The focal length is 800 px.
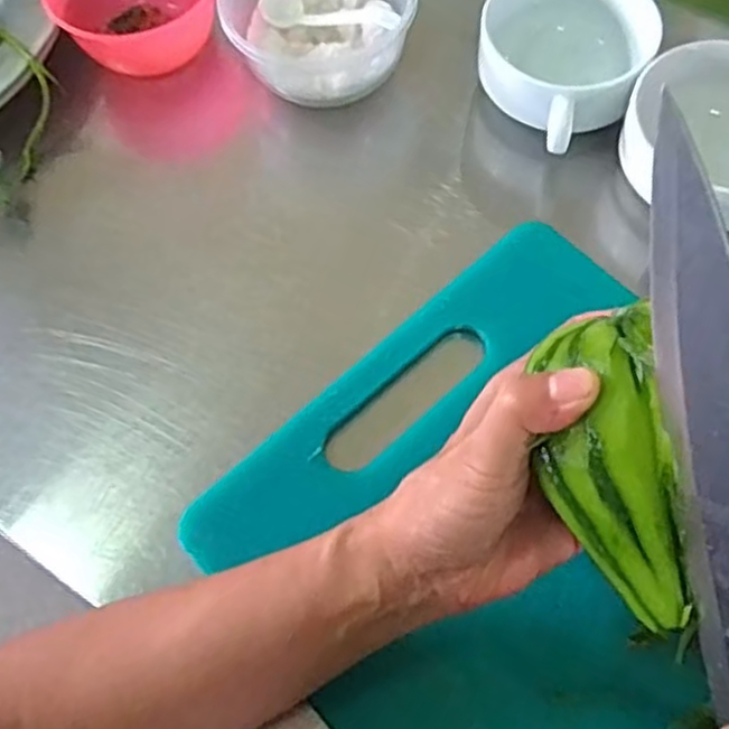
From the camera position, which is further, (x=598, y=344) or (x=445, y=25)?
(x=445, y=25)

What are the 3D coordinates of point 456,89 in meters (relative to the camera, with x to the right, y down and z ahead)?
(0.064, -0.191, 0.539)

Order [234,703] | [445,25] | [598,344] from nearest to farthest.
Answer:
[598,344] → [234,703] → [445,25]

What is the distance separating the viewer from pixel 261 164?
525 mm

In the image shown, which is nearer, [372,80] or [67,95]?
[372,80]

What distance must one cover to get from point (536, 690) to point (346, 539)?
0.111 m

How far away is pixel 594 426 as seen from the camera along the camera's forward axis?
0.260 m

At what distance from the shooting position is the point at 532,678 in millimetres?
349

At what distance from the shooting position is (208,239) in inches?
19.58

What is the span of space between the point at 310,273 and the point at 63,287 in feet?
0.501

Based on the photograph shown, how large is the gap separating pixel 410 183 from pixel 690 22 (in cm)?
22.8

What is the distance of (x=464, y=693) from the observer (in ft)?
1.146

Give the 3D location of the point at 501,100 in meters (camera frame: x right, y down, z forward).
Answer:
(0.080, -0.154, 0.452)

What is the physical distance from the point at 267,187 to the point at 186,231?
6.7 cm

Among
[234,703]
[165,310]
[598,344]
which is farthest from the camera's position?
[165,310]

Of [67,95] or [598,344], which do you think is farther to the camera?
[67,95]

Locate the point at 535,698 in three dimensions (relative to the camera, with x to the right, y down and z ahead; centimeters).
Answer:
(7.3, 14.0, 34.7)

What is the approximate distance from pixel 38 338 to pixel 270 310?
0.138 m

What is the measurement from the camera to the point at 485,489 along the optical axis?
28.5 cm

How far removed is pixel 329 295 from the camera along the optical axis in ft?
1.765

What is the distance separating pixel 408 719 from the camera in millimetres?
347

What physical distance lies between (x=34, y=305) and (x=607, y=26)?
1.215 ft

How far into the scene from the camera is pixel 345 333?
546 mm
